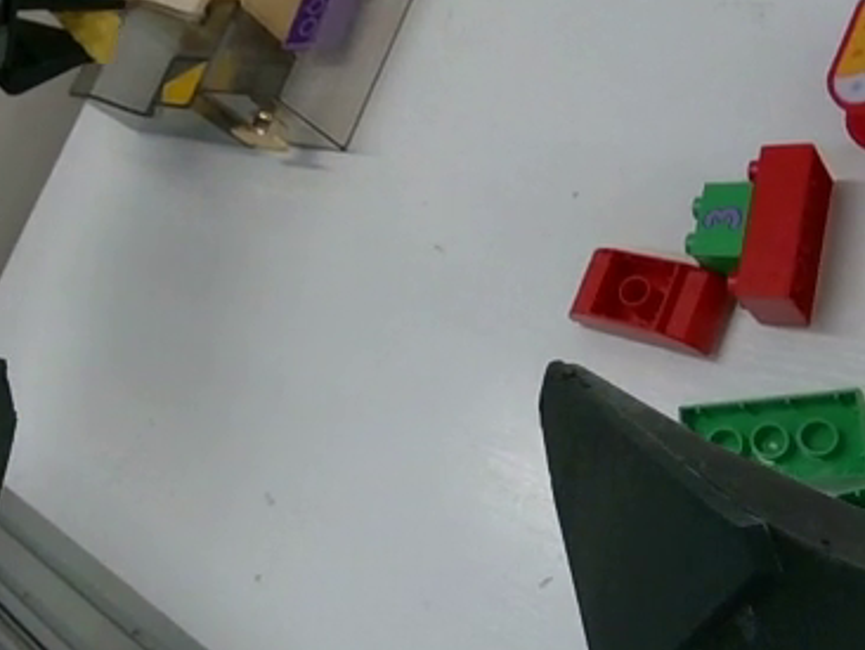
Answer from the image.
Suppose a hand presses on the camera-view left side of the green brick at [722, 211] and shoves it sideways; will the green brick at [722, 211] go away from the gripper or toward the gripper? away from the gripper
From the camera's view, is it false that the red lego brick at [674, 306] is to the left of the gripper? yes
